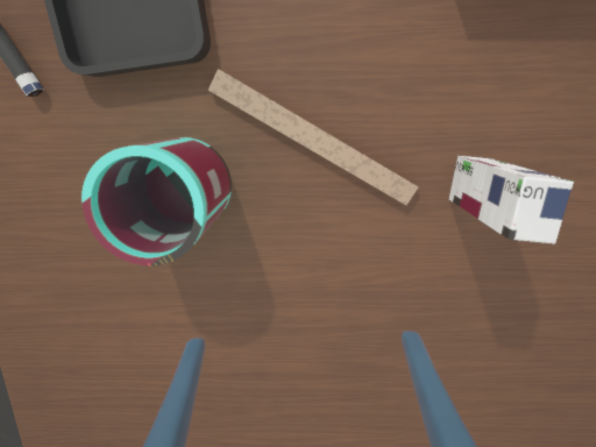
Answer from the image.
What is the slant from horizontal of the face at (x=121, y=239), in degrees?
90°
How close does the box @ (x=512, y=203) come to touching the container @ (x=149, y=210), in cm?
14.1cm
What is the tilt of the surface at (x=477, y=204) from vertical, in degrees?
0°
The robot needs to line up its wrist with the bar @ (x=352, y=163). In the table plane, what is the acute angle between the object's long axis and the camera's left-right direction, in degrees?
30°
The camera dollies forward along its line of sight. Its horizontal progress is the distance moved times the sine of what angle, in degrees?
16°
